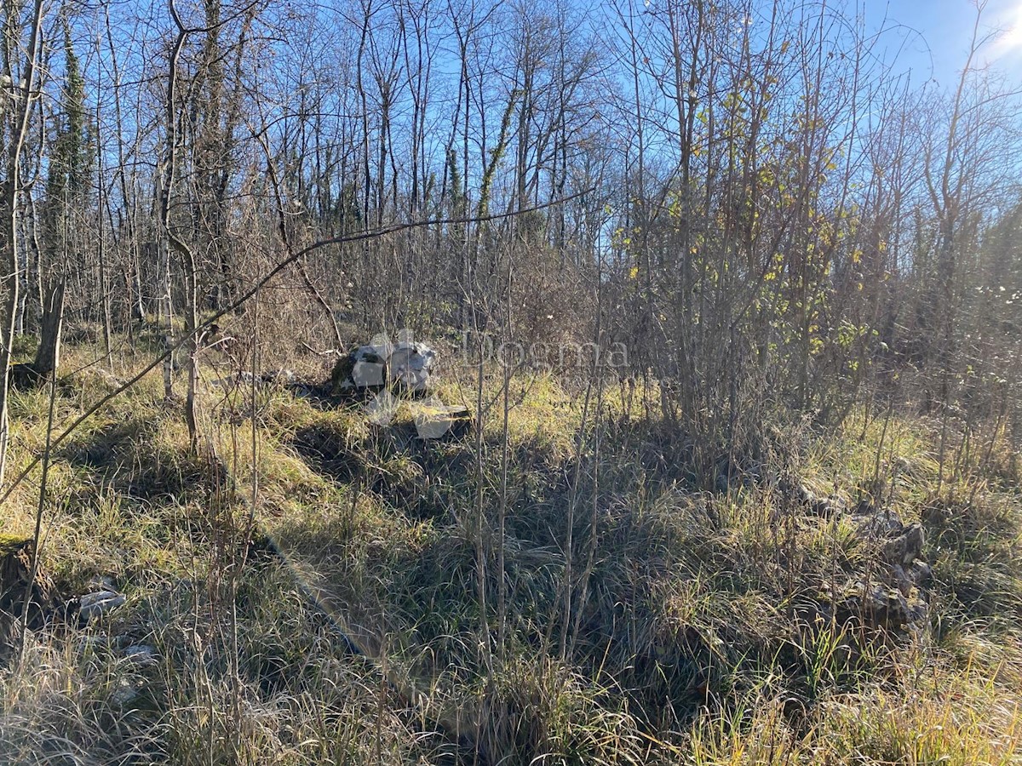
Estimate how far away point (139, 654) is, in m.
2.686
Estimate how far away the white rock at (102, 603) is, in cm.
301.8
